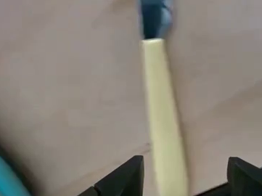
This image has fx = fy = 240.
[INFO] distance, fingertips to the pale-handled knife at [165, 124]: 2.8 centimeters
